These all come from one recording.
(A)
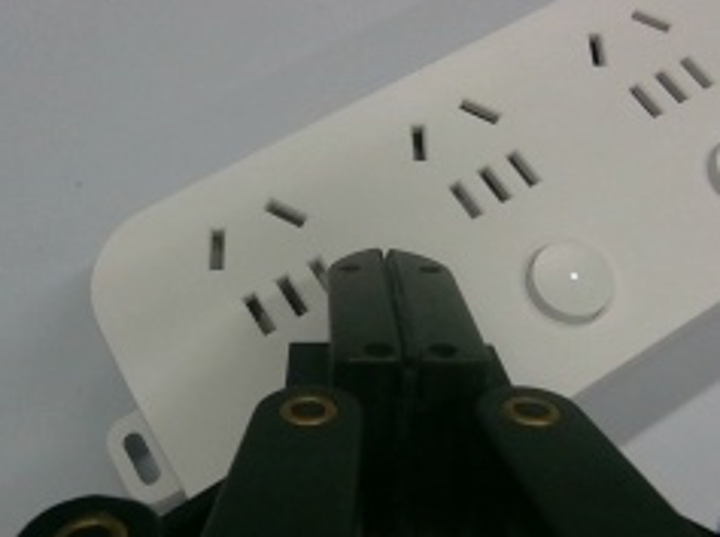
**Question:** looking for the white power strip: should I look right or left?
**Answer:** right

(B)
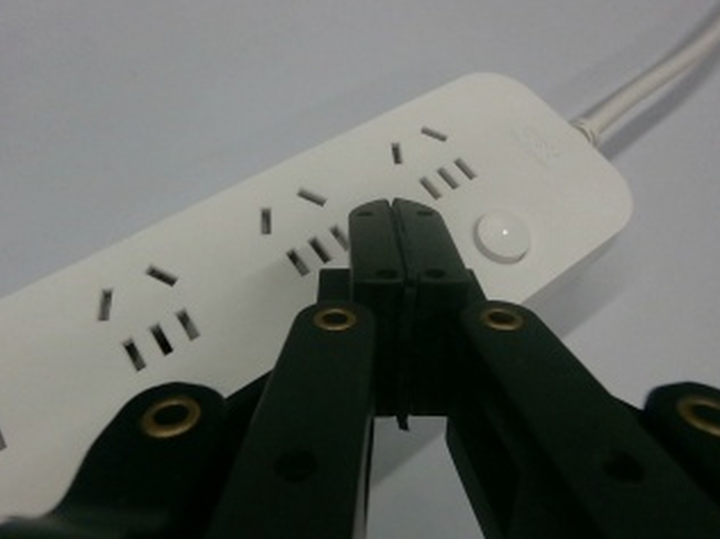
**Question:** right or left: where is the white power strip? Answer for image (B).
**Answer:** left

